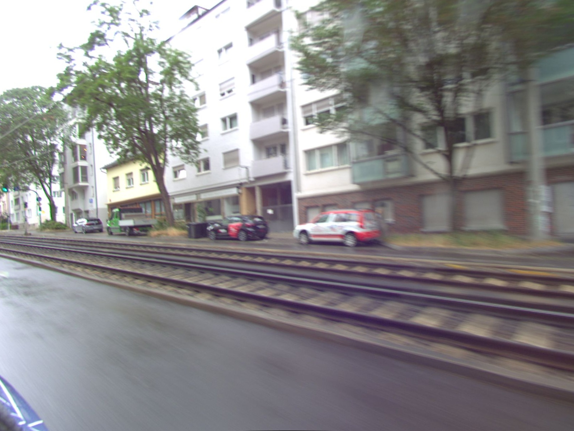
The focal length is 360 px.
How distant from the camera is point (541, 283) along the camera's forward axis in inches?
283

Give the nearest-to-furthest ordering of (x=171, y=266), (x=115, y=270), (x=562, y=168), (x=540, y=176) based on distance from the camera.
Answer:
(x=171, y=266) → (x=115, y=270) → (x=540, y=176) → (x=562, y=168)

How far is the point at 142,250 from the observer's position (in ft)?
58.9

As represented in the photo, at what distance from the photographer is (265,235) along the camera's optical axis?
20.6 m

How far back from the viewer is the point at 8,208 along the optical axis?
255 ft

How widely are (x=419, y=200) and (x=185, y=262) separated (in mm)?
12207

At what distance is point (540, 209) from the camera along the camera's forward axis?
12411 mm

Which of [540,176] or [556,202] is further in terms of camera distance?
[556,202]

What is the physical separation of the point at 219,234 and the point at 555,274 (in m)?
16.9

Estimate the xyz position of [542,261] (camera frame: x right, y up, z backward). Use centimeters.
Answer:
(780, -135, -1085)

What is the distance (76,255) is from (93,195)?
112 ft

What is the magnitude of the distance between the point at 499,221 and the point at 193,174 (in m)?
23.1

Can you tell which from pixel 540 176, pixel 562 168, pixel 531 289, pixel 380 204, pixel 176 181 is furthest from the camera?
pixel 176 181

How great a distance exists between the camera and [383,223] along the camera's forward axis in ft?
56.0

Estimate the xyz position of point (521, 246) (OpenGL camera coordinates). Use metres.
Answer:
(7.86, -1.02, -11.96)

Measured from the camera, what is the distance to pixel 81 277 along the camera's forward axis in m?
9.73

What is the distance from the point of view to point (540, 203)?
488 inches

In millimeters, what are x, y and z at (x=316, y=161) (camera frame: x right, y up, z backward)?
(1886, 3323, -22527)

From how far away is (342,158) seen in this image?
21927 millimetres

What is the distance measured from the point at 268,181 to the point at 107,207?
26.3 m

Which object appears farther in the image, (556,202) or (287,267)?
(556,202)

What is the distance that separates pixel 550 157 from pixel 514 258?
5.31 metres
